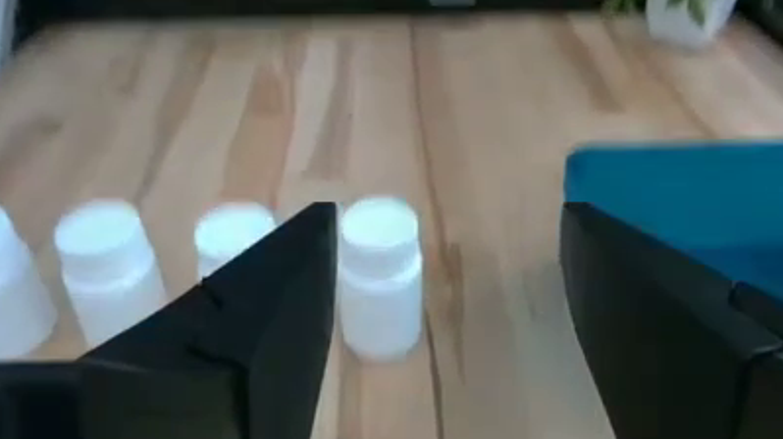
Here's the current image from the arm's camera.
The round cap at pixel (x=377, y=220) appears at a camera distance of 294 mm.
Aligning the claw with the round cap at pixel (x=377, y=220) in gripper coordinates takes 23 mm to the left and 88 mm down.
